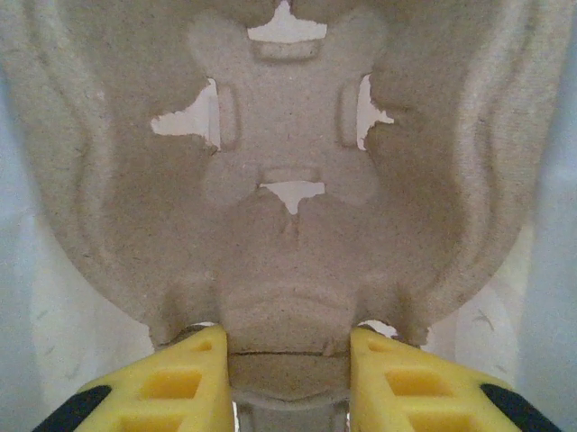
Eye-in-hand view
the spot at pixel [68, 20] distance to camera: 6.7 cm
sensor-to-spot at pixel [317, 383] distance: 8.7 cm
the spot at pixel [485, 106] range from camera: 7.0 cm
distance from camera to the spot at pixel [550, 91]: 6.6 cm
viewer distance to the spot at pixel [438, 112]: 7.9 cm
